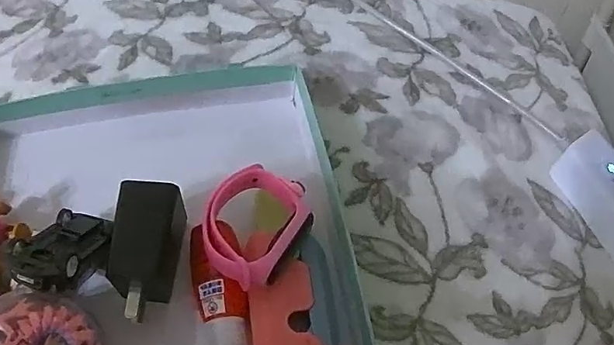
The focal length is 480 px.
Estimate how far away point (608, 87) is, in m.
0.38
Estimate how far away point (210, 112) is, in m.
0.31
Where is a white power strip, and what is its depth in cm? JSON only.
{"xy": [601, 180], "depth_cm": 25.2}
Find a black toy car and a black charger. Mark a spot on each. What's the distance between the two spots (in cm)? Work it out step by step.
Black toy car: at (61, 255), depth ≈ 20.6 cm
Black charger: at (146, 246), depth ≈ 21.9 cm
Gap in the image plane ≈ 3.8 cm
Depth gap = 21.9 − 20.6 = 1.3 cm
Total distance = √(gap in the image plane² + depth gap²) = √(3.8² + 1.3²) = 4.0 cm
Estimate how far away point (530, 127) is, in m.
0.31
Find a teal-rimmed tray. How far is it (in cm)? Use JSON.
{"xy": [127, 92], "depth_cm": 29.1}
